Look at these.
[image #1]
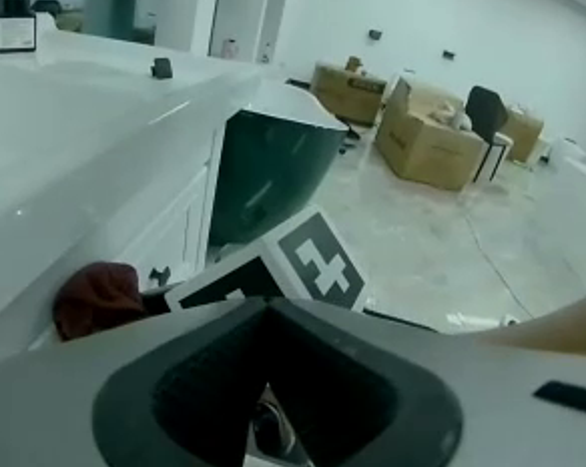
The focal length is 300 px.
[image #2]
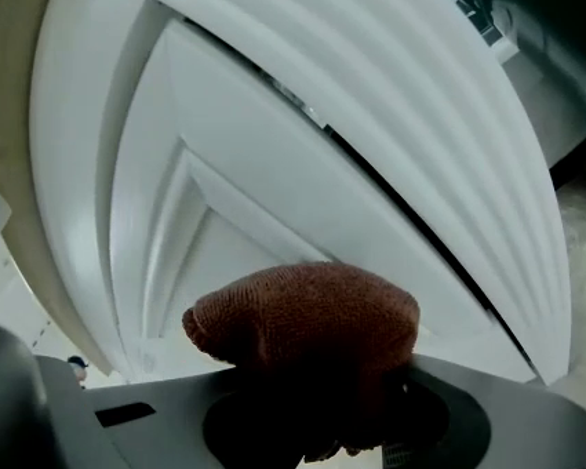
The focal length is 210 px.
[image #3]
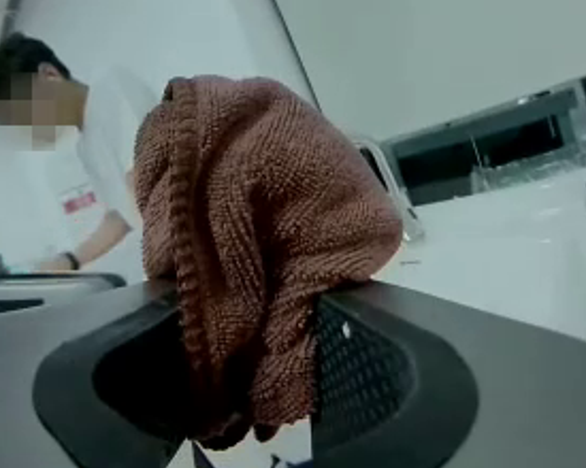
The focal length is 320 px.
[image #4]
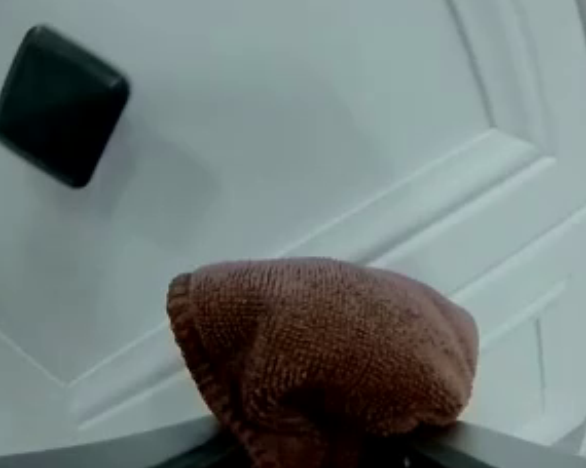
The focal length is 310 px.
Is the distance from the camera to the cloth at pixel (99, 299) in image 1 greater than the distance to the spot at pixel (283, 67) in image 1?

no

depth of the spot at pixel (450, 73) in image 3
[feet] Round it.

2 ft

